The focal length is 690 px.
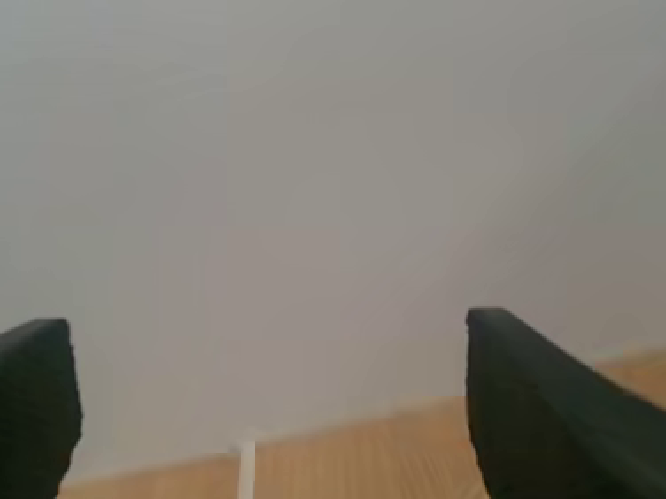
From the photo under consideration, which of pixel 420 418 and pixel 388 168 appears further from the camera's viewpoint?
pixel 420 418

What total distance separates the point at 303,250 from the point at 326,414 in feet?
0.486

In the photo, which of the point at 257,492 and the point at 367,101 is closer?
the point at 367,101

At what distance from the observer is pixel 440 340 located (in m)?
0.493

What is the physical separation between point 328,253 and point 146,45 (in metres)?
0.170

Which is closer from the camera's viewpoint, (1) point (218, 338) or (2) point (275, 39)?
(2) point (275, 39)

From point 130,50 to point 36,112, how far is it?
0.212ft

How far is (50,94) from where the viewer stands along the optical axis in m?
0.369

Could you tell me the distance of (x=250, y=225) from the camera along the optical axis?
0.429 metres

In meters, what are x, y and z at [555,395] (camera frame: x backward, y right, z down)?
(-0.082, 0.026, 0.017)

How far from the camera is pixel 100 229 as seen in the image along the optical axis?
1.385ft

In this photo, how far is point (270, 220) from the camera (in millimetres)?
428

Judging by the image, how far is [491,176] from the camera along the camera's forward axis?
0.421m

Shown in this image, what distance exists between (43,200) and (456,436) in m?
0.311

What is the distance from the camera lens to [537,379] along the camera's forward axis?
8.7 cm

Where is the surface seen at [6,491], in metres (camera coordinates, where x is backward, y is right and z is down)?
(-0.098, -0.045, 0.033)

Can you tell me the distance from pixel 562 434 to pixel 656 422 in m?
0.010

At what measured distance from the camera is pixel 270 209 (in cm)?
42.4

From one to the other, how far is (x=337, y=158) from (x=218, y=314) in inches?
5.47

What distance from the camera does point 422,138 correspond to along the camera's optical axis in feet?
1.323

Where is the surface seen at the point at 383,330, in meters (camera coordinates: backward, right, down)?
(-0.484, 0.035, 0.055)
